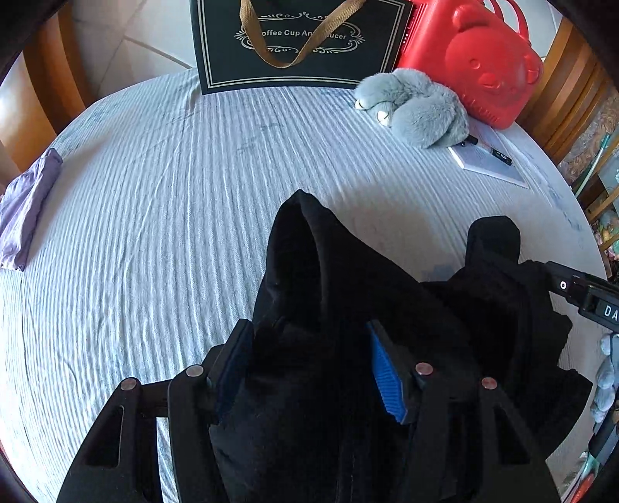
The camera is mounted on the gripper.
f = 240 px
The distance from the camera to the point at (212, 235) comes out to 16.8 centimeters.
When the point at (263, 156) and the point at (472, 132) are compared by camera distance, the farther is the point at (472, 132).
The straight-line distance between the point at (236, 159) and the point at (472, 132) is 37.2 centimeters.
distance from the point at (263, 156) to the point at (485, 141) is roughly 37.2 centimeters
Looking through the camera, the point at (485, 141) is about 28.2 centimeters away.
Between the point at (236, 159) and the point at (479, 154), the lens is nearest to the point at (236, 159).
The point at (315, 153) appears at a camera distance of 21.6 centimeters.
